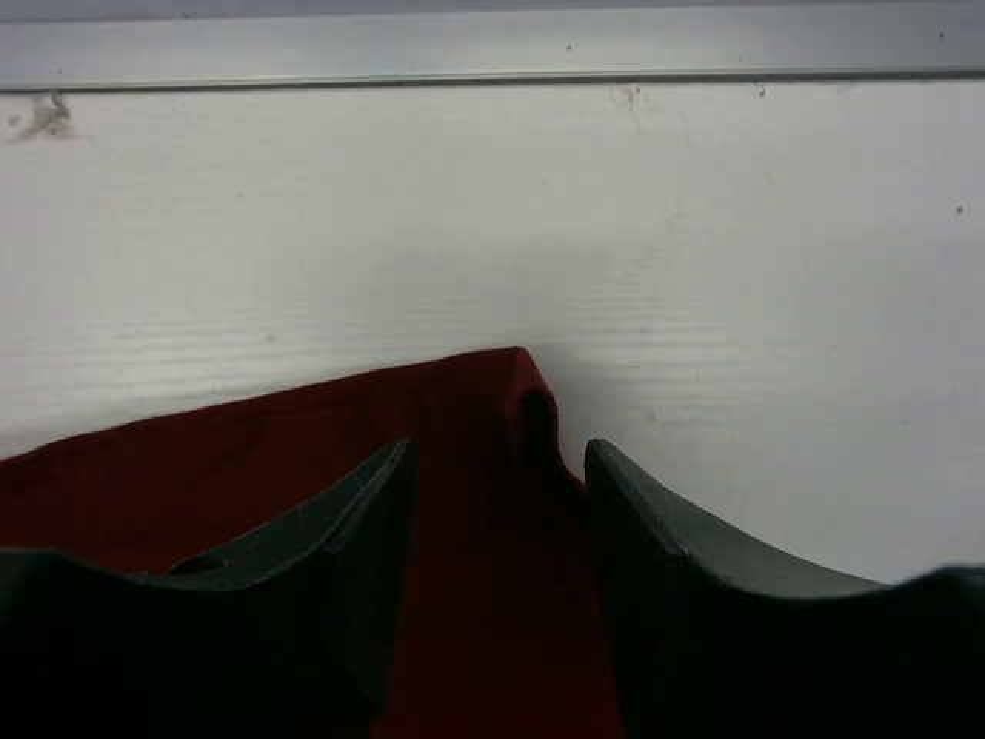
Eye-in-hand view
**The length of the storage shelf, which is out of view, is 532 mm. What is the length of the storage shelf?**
The storage shelf is 532 mm long.

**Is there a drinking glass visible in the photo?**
No, there is not.

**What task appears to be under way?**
Apparently handling or folding a cloth.

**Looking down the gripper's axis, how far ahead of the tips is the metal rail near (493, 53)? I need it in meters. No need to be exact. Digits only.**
0.11

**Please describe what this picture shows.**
The picture shows two dark gripper fingers over a dark red cloth lying on a pale, marked surface with a metallic strip along its far edge.

